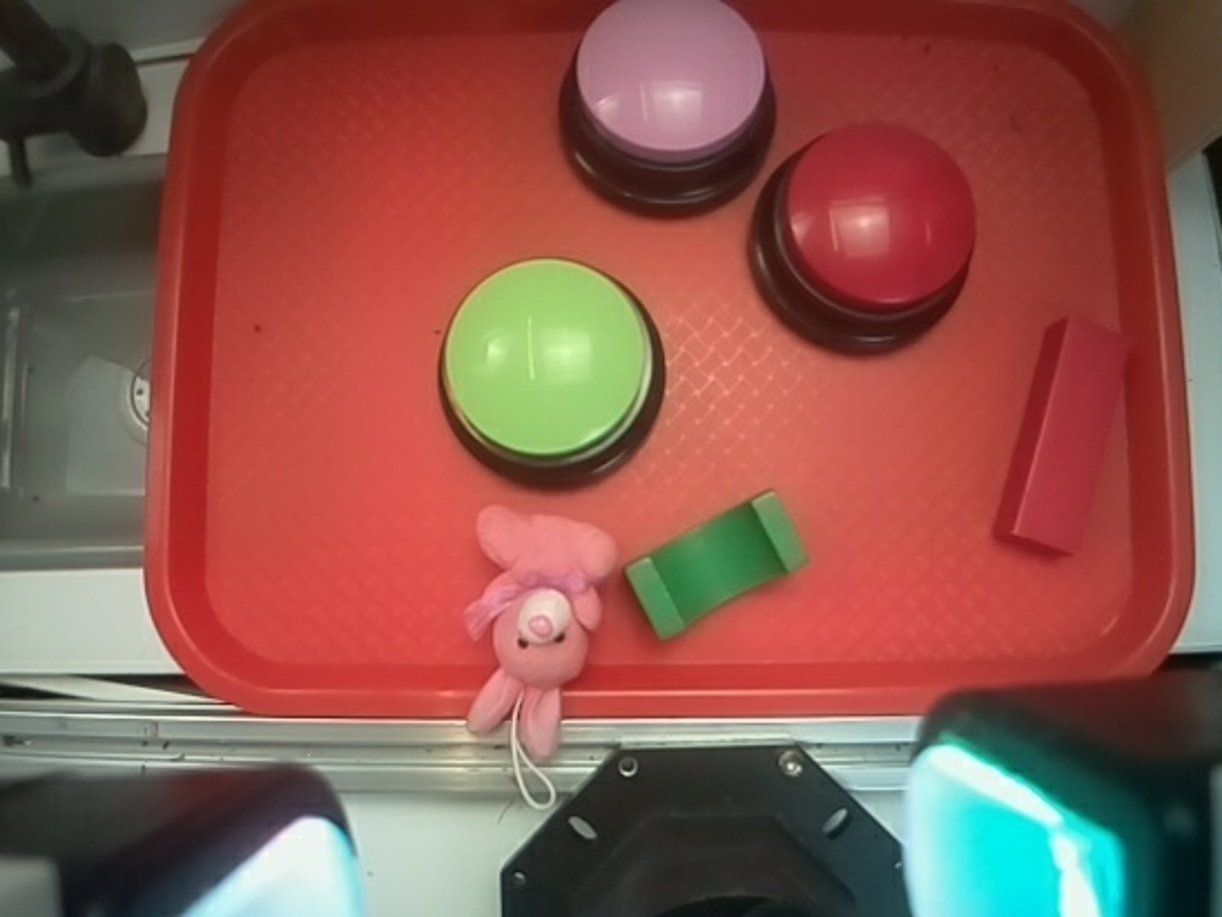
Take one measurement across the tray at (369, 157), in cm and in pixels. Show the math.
Actual size ≈ 40.2 cm
Edges: (154, 358), (1180, 358)
Apparent size = 1180 - 154 = 1026 px
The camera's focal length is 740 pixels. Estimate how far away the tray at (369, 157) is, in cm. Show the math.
Depth = focal length * actual size / apparent size = 740 * 40.2 / 1026 = 29.0 cm
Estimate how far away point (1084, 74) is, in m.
0.29
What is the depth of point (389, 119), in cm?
29.2
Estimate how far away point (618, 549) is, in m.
0.28
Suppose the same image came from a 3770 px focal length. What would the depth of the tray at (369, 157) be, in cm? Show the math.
Depth = focal length * actual size / apparent size = 3770 * 40.2 / 1026 = 147.7 cm
